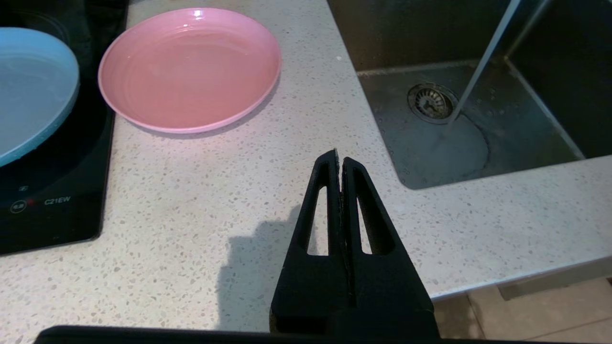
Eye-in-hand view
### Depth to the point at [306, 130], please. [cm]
That's 32.4 centimeters.

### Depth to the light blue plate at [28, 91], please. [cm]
That's 32.5 centimeters.

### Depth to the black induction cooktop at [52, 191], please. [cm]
That's 27.7 centimeters.

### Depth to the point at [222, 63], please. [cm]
That's 36.6 centimeters.

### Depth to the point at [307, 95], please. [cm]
That's 34.8 centimeters.

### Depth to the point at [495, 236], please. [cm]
That's 28.2 centimeters.

